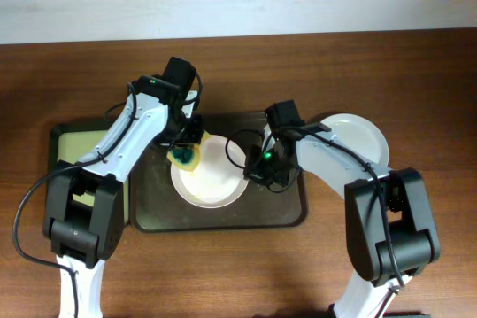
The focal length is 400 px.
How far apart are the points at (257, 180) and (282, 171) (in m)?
0.069
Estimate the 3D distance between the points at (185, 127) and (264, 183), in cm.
22.0
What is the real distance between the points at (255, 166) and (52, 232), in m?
0.448
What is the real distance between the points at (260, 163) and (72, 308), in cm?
45.3
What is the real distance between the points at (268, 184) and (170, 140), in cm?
23.4
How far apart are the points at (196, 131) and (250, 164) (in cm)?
13.4
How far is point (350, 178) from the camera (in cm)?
52.6
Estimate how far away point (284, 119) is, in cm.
76.1
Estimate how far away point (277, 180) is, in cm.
85.7
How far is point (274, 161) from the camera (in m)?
0.802
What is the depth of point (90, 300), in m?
0.623
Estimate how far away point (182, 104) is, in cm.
69.7
